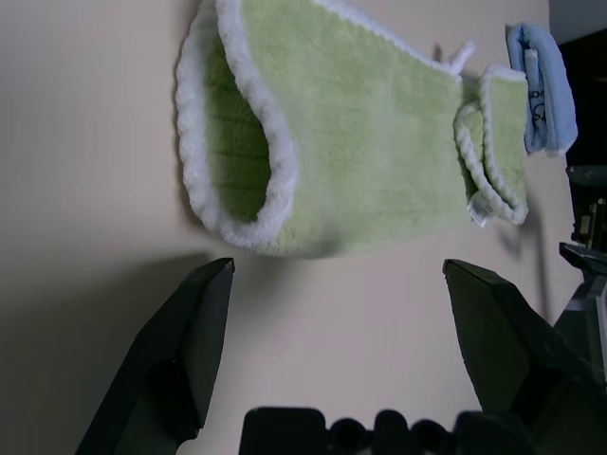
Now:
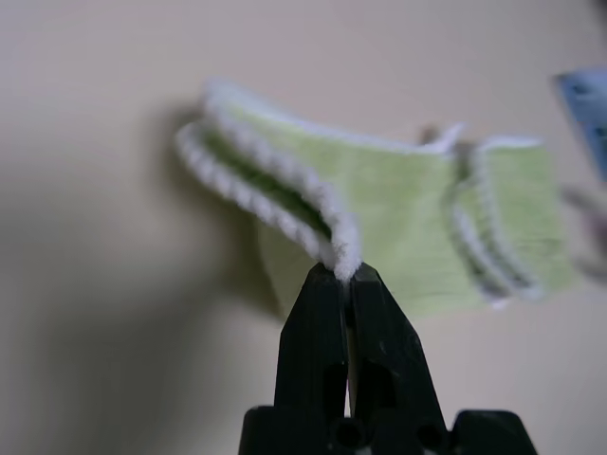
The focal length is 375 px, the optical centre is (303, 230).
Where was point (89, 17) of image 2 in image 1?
out of view
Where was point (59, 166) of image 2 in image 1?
out of view
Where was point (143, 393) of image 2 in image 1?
out of view
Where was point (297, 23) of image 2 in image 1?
out of view
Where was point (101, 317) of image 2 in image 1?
out of view
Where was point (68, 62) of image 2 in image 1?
out of view
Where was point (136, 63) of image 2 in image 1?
out of view
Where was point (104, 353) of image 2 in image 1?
out of view
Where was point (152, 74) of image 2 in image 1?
out of view
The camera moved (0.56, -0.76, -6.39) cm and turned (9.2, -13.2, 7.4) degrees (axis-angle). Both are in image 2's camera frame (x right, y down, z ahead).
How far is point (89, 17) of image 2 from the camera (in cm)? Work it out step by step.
In image 1: out of view, so can't triangulate
Depth by eye: about 20.2 cm
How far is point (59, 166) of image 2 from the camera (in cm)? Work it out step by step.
In image 1: out of view, so can't triangulate
Depth by eye: about 17.4 cm
